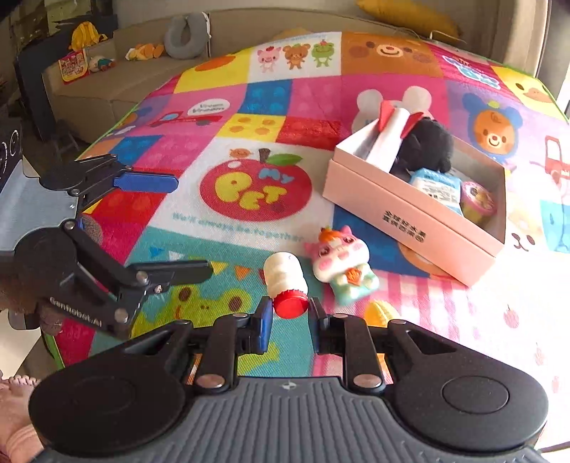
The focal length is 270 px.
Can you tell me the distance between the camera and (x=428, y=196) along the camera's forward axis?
215 mm

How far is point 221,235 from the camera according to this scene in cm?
25.9

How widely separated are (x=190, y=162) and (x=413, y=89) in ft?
1.26

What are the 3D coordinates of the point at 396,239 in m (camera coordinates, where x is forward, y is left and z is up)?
(0.267, -0.113, 0.001)

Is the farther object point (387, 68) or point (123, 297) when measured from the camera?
point (387, 68)

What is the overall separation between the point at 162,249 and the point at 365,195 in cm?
21.2

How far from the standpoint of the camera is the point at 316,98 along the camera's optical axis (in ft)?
1.44

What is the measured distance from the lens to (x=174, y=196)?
0.29 m

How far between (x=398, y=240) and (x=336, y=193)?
0.279ft

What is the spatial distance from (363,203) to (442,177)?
0.12 m

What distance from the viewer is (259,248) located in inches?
9.95

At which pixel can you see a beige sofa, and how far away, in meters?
[118, 89], 0.873 meters

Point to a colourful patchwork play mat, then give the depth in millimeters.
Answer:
(257, 118), 434 millimeters

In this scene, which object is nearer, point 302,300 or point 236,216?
point 302,300

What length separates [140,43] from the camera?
1201 mm

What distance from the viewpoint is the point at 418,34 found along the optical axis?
2.187 ft

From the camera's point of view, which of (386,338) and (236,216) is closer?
(386,338)

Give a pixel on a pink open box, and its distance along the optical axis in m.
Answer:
(392,210), 0.249 m

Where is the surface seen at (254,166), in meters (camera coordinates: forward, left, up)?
(0.335, 0.045, 0.097)

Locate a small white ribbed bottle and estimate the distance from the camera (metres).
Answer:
[285,274], 0.140 metres

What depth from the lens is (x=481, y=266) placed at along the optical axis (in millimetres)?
210
